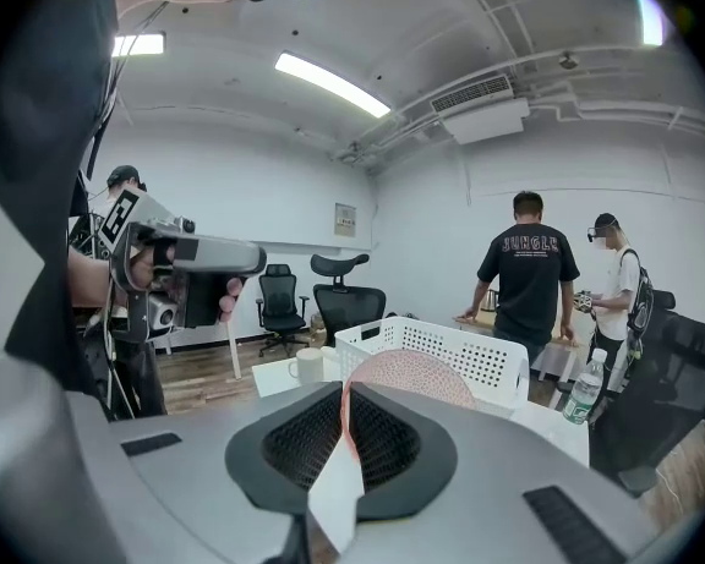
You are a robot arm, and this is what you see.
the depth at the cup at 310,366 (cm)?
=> The depth of the cup at 310,366 is 50.4 cm.
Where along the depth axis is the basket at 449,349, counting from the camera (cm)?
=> The depth of the basket at 449,349 is 43.2 cm.
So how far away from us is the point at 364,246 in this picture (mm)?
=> The distance from the camera to the point at 364,246 is 3576 mm.
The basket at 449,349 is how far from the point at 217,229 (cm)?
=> The Euclidean distance from the point at 217,229 to the basket at 449,349 measures 273.3 cm.
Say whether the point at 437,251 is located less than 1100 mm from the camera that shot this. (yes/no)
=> No
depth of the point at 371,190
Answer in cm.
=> The point at 371,190 is at a depth of 358.7 cm.
